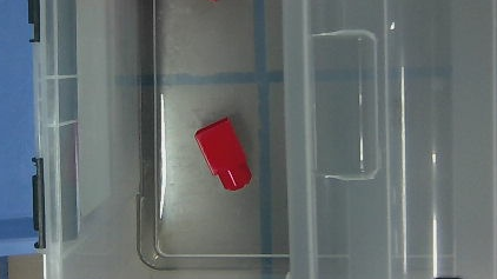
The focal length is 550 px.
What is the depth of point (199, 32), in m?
0.472
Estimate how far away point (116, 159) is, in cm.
41.4
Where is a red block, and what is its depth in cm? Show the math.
Position in the image: (218, 140)
Edge pixels: (211, 125), (239, 187)
Apparent span = √((239 - 211)² + (187 - 125)²) = 68 px
Actual span ≈ 5.6 cm
Depth = focal length · actual span / apparent span = 550 · 5.6 / 68 = 45.3 cm
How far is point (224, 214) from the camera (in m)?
0.483
